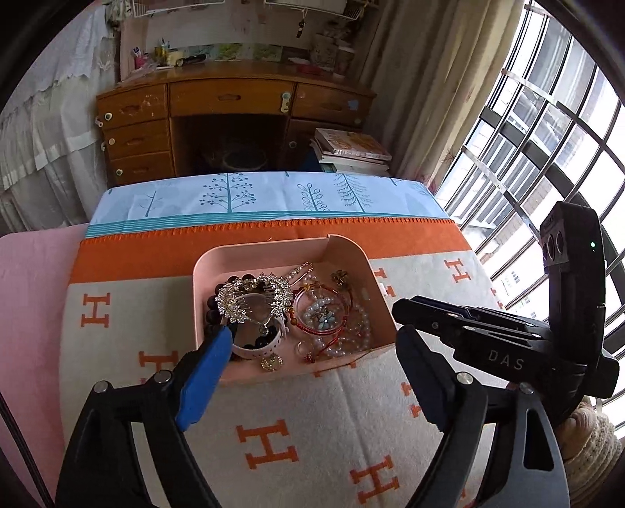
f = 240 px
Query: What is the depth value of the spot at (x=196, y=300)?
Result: It's roughly 19.3 cm from the lens.
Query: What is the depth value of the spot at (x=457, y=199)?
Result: It's roughly 80.8 cm from the lens.
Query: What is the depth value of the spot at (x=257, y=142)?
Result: It's roughly 118.9 cm from the lens.
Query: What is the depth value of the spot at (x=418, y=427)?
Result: It's roughly 19.7 cm from the lens.
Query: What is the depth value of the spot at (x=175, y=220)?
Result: It's roughly 28.9 cm from the lens.
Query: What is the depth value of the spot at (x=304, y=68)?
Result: It's roughly 78.3 cm from the lens.
